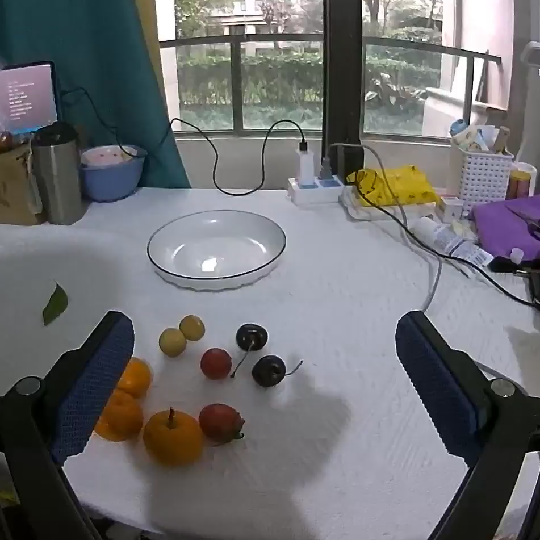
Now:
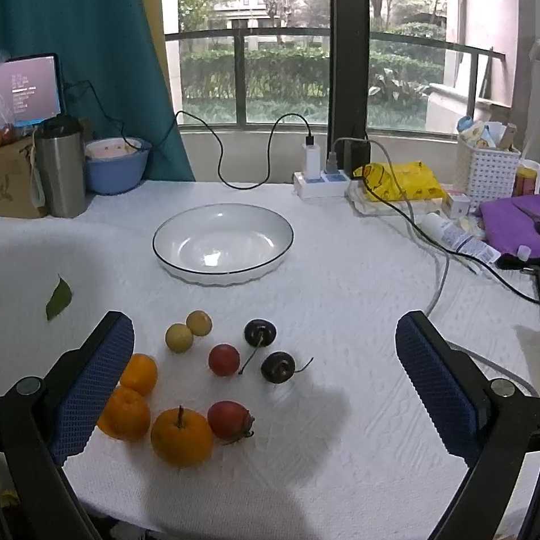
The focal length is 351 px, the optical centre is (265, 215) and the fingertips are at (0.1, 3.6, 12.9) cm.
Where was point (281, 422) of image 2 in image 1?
[271, 424]
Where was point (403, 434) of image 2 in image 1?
[393, 435]
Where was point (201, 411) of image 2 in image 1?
[192, 413]
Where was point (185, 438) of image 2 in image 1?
[175, 439]
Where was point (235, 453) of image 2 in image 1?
[226, 454]
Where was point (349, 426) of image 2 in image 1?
[338, 426]
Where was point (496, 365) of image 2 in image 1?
[486, 366]
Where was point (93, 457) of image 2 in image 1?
[89, 458]
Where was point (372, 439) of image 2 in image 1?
[362, 440]
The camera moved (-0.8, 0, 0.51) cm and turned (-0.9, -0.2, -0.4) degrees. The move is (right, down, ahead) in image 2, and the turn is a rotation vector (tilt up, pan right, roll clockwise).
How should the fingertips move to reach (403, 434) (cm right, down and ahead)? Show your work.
Same point in image 1: (393, 435)
Lens distortion: too large to triangulate
Depth ≈ 21.7 cm
Right of the camera ≈ 10.6 cm
Down from the camera ≈ 16.9 cm
Offset = (right, down, depth) - fingertips = (10.6, 16.9, 21.7) - (0.1, 3.6, 12.9) = (10.5, 13.3, 8.8) cm
Between the fingers? no
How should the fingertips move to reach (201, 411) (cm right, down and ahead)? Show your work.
Same point in image 1: (192, 413)
Lens distortion: too large to triangulate
Depth ≈ 24.7 cm
Right of the camera ≈ -5.2 cm
Down from the camera ≈ 15.8 cm
Offset = (right, down, depth) - fingertips = (-5.2, 15.8, 24.7) - (0.1, 3.6, 12.9) = (-5.3, 12.2, 11.8) cm
Between the fingers? no
